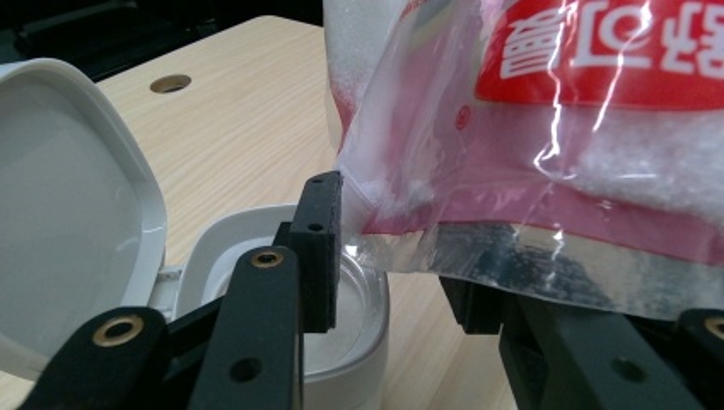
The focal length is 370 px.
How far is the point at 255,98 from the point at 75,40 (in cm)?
103.7

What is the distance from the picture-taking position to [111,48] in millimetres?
1051

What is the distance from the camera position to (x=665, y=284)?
0.206ft

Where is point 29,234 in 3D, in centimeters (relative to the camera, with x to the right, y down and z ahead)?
(-8.6, 0.8, 9.5)

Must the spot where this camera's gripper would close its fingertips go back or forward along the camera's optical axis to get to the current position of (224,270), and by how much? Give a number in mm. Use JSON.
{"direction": "forward", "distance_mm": 43}

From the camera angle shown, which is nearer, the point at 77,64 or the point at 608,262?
the point at 608,262

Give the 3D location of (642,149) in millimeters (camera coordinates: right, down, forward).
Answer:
(48, -9, 62)

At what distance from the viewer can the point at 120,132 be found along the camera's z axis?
12.6 centimetres

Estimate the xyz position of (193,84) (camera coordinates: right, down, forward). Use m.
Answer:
(-0.208, -0.149, 0.455)

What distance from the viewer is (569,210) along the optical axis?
0.06 metres

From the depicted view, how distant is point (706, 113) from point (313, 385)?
0.11m

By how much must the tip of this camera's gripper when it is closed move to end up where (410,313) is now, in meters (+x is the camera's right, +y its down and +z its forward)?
(0.021, 0.067, 0.123)

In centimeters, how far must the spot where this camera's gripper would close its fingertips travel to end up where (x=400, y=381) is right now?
13.5

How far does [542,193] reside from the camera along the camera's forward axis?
65 millimetres

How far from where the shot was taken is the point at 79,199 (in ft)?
0.38

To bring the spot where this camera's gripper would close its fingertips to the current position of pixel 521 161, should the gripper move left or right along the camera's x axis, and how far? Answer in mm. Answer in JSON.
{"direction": "right", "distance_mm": 19}

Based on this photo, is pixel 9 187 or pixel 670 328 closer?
pixel 670 328

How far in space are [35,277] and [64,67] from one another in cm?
5.7

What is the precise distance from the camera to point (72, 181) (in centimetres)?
11.3

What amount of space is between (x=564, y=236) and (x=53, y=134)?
13.5 centimetres

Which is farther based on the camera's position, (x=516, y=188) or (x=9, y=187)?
(x=9, y=187)

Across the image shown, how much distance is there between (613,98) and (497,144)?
2.0 cm

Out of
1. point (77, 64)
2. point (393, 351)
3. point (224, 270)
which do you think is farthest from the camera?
point (77, 64)

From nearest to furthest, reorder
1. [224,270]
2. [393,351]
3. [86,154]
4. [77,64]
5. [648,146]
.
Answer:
[648,146] → [86,154] → [224,270] → [393,351] → [77,64]

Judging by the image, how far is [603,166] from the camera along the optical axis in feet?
0.20

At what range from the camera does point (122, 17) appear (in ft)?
4.02
